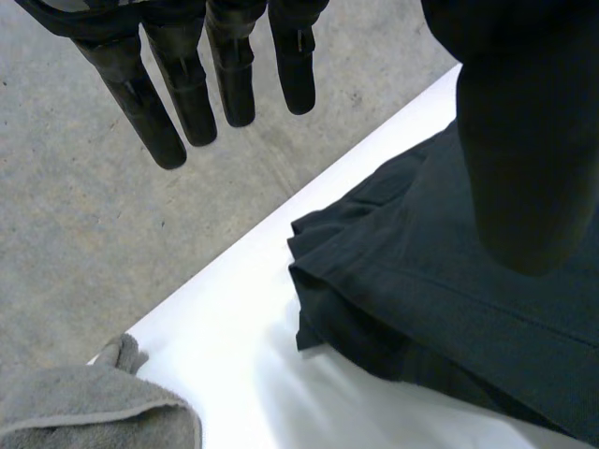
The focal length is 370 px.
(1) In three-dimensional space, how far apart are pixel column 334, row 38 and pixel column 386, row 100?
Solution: 0.156 meters.
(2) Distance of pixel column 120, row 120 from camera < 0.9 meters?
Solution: Yes.
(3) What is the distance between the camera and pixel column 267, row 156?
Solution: 0.655 meters.
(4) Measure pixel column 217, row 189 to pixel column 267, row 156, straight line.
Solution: 0.105 meters.
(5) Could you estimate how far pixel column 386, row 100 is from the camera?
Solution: 0.731 meters.
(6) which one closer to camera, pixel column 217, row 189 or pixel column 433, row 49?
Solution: Pixel column 217, row 189.
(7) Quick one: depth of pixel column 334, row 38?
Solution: 0.664 meters.
